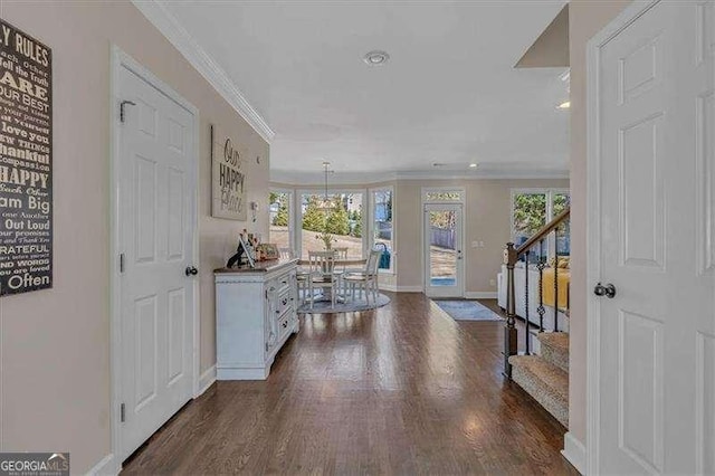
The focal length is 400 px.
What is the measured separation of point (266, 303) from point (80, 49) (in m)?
2.13

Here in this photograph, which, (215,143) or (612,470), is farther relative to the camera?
(215,143)

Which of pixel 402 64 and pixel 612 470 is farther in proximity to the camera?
pixel 402 64

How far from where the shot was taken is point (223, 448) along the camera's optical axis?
7.14ft

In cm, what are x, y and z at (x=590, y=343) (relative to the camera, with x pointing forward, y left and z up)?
(188, -110, -50)

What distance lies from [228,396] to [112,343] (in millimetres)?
1180

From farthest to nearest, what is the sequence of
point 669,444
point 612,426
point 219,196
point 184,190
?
1. point 219,196
2. point 184,190
3. point 612,426
4. point 669,444

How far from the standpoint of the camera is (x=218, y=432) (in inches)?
92.6

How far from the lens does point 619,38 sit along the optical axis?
5.59 ft

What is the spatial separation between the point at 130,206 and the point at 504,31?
98.4 inches

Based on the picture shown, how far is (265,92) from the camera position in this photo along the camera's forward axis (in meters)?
3.62

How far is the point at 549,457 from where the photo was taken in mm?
2076

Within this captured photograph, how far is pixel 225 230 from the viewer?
11.7 ft

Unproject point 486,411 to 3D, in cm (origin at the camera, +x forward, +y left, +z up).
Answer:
(261, -85, -115)

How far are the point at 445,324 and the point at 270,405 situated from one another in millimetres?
3079

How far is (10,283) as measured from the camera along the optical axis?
137 centimetres

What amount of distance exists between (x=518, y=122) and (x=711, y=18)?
3.53 meters

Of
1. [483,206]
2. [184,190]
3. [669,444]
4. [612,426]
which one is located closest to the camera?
[669,444]

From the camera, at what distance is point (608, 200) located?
1784mm

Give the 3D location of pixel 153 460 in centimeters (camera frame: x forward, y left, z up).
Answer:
(207, 107, -117)

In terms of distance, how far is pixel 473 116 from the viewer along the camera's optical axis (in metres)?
4.44

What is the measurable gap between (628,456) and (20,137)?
8.78ft

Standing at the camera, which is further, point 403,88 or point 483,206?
point 483,206
